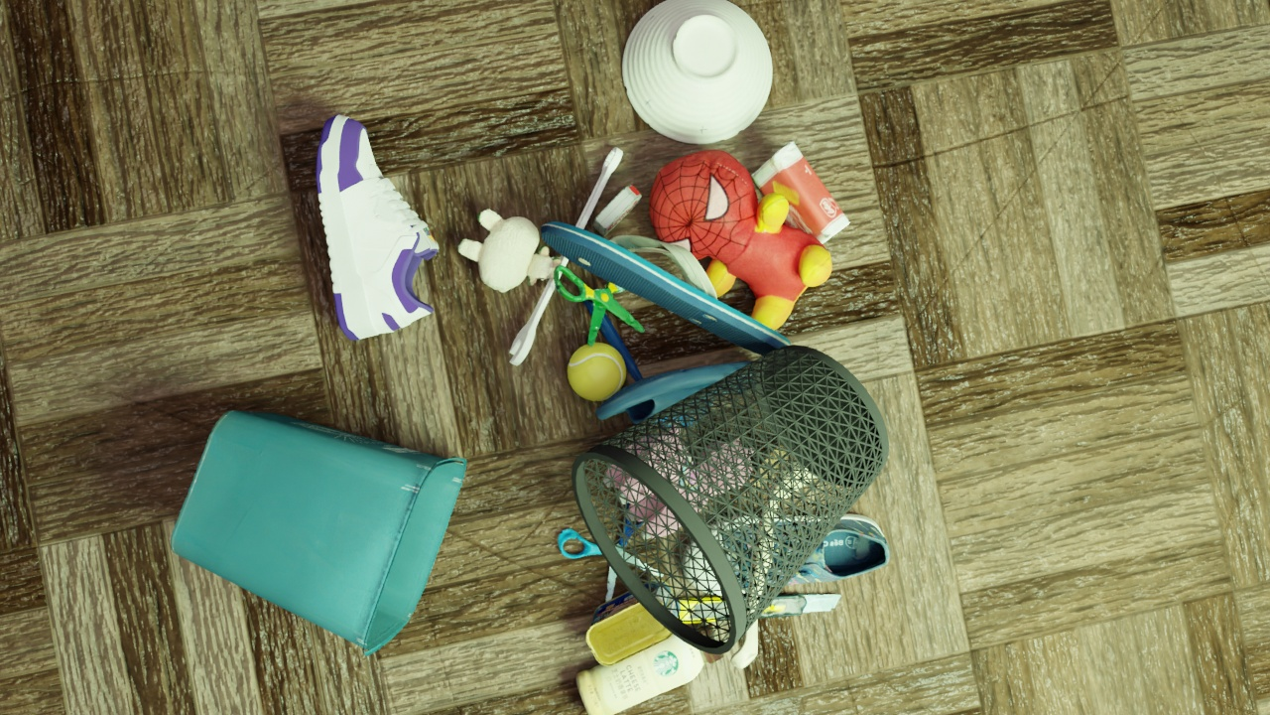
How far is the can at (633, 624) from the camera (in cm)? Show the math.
Edge pixels: (593, 654), (659, 621)
Physical size across the line of sight ≈ 8.1 cm
Apparent size = √((659 − 593)² + (654 − 621)²) = 74 px
Focal length ≈ 910 px
Distance from the camera = focal length × physical size / apparent size = 910 × 8.1 / 74 = 99.6 cm
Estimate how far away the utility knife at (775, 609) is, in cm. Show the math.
Edge pixels: (677, 612), (839, 600)
Physical size across the line of sight ≈ 18.5 cm
Apparent size = √((839 − 677)² + (612 − 600)²) = 162 px
Distance from the camera = focal length × physical size / apparent size = 910 × 18.5 / 162 = 103.9 cm
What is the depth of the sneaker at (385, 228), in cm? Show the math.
Edge pixels: (348, 117), (381, 335)
Physical size across the line of sight ≈ 23.9 cm
Apparent size = √((381 − 348)² + (335 − 117)²) = 220 px
Distance from the camera = focal length × physical size / apparent size = 910 × 23.9 / 220 = 98.9 cm
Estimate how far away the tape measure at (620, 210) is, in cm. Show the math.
Edge pixels: (637, 189), (596, 230)
Physical size across the line of sight ≈ 6.6 cm
Apparent size = √((637 − 596)² + (230 − 189)²) = 58 px
Distance from the camera = focal length × physical size / apparent size = 910 × 6.6 / 58 = 103.6 cm
